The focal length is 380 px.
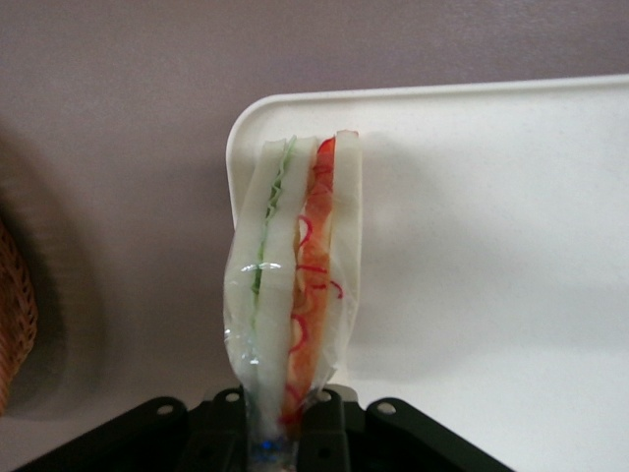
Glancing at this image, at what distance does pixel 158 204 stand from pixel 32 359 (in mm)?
207

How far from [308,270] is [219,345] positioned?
0.585 ft

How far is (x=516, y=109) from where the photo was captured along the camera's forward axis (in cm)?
17.8

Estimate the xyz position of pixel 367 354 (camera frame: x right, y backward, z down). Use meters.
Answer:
(0.032, -0.241, 0.072)

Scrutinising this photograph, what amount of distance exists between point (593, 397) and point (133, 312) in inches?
11.96

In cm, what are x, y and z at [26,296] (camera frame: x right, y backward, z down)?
(-20.3, -26.4, 3.9)

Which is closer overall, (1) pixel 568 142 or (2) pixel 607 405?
(1) pixel 568 142

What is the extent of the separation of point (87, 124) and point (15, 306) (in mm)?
132

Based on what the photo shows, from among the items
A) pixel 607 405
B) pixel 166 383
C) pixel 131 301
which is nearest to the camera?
pixel 607 405

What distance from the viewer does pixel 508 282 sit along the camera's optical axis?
20.5 centimetres

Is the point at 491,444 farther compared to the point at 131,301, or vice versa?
the point at 131,301

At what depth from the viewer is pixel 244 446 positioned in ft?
0.334

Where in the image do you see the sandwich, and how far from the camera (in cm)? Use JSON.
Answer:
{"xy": [295, 265], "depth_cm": 12.4}

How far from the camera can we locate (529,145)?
18.1cm

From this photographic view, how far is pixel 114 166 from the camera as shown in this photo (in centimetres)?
24.4

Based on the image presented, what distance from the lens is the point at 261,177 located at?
158mm

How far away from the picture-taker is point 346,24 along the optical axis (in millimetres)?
185

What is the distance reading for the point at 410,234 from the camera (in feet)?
0.686
